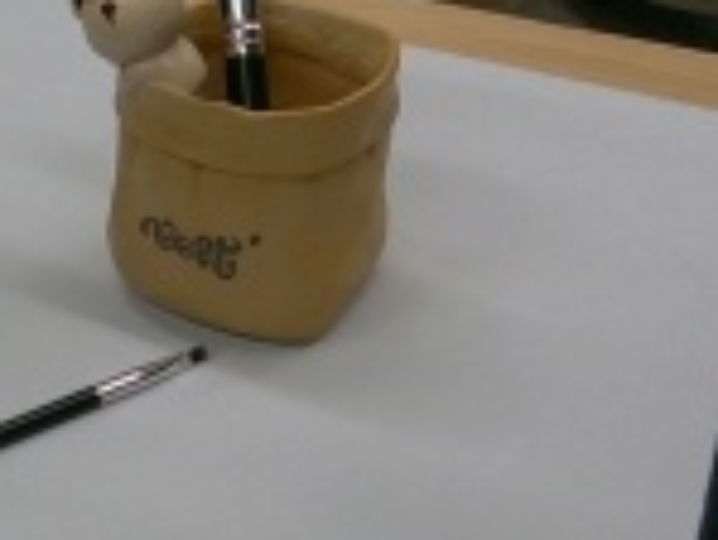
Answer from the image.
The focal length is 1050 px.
Looking through the camera, point 65,257 is about 33.7 centimeters away.
The segment joining point 662,392 and point 55,306 has a length of 17.7 centimeters.
Comparing point 474,103 and point 705,368, the smaller distance from the camera belongs to point 705,368.
From the lens, point 585,349 is about 31.3 centimeters away.
The vector from point 65,257 to point 585,349 has a length of 16.4 centimeters.
From the lens, point 662,392 is about 30.1 centimeters away.
